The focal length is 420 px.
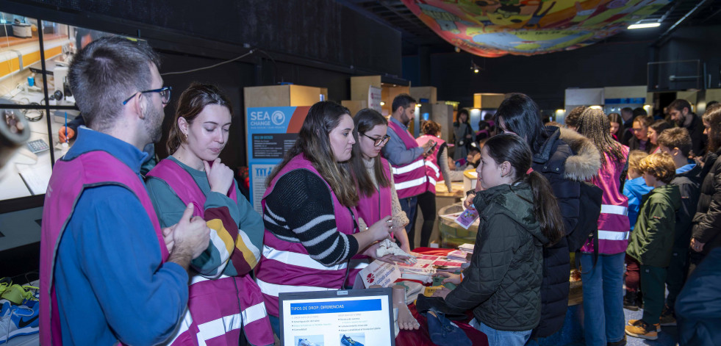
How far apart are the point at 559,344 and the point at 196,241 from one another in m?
2.70

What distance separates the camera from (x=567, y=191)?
2213mm

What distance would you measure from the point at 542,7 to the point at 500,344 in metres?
2.71

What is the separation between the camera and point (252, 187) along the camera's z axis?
178 inches

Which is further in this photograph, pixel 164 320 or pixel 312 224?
pixel 312 224

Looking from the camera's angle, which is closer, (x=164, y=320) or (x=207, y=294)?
(x=164, y=320)

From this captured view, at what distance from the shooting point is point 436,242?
5.17 meters

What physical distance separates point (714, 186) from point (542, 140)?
170 centimetres

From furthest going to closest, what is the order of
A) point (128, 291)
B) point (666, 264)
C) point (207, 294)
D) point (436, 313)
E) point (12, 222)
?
point (666, 264) > point (12, 222) > point (436, 313) > point (207, 294) > point (128, 291)

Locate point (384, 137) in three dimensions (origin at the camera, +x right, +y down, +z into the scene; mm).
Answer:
(153, -222, 2676)

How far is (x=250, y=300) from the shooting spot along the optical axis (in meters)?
1.52

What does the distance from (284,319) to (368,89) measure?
593 cm

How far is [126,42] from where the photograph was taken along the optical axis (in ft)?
3.58

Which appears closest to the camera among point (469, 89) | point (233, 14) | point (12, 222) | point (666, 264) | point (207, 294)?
point (207, 294)

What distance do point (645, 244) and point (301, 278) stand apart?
3115mm

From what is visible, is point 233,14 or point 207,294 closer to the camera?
point 207,294

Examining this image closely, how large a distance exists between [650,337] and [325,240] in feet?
10.2

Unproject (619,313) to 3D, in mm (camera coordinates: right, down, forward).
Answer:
(1808, 981, 2969)

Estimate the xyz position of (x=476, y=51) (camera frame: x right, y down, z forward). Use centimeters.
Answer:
(169, -177, 620)

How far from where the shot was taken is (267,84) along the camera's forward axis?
5.34m

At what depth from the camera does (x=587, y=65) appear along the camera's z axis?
1456 cm

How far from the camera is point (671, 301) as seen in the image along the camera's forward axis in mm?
3623

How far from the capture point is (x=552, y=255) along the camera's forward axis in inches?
83.7
